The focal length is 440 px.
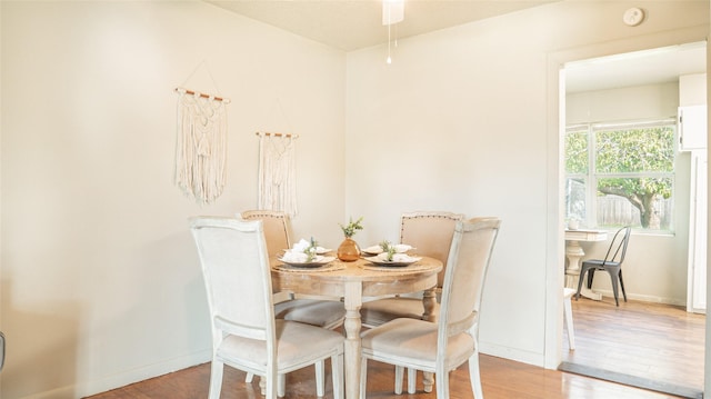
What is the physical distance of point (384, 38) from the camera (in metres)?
3.75

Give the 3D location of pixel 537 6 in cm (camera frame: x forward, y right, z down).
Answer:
(304, 126, -134)

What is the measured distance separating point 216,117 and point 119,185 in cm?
79

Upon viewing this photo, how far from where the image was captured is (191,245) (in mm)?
2977

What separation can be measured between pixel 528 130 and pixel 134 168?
2.61 metres

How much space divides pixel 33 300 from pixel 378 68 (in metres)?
3.02

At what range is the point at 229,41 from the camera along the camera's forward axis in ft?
10.4

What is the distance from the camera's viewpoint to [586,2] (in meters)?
2.87

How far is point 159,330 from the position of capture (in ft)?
9.21

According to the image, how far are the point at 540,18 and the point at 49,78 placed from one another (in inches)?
120

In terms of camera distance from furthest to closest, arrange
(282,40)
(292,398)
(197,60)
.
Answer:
1. (282,40)
2. (197,60)
3. (292,398)

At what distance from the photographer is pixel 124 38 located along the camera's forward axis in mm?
2627

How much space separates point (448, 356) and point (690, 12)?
2410 mm

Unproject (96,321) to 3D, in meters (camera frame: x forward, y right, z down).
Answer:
(2.52, -1.48, 0.70)

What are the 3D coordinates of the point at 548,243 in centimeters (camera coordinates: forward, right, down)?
(303, 132, 31)

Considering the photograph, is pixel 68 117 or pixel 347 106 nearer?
pixel 68 117

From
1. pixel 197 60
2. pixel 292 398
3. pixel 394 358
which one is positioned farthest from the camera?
pixel 197 60

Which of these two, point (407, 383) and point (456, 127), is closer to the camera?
point (407, 383)

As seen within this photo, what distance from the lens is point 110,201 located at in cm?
258

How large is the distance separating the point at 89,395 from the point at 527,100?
332cm

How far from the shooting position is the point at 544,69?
3.03m

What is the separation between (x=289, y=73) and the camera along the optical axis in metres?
3.63

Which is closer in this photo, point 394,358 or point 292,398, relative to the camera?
point 394,358
